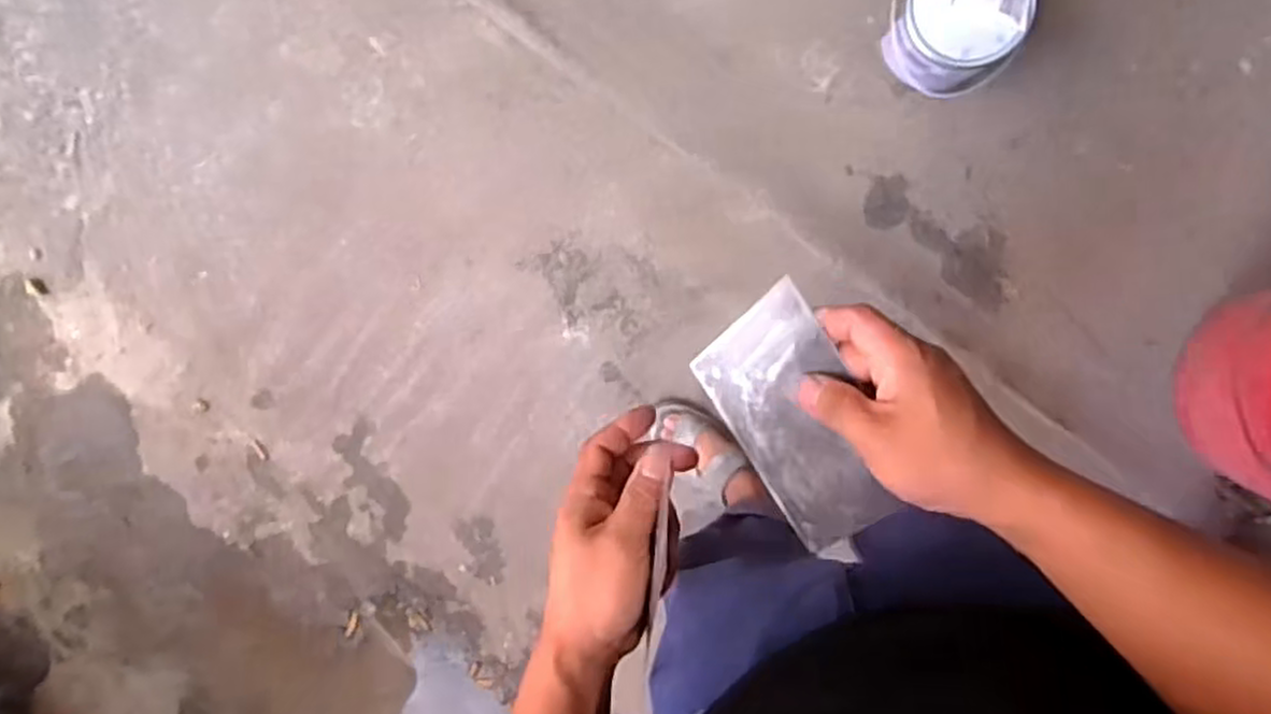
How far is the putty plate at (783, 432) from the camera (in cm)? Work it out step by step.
Opposite edges: (713, 339), (856, 559)
Physical size ≈ 14.7 cm
Size in pixels = sqrt((856 - 713)^2 + (559 - 339)^2) = 262 px
Focal length ≈ 820 px
Distance from the camera = focal length * physical size / size in pixels = 820 * 14.7 / 262 = 46.0 cm
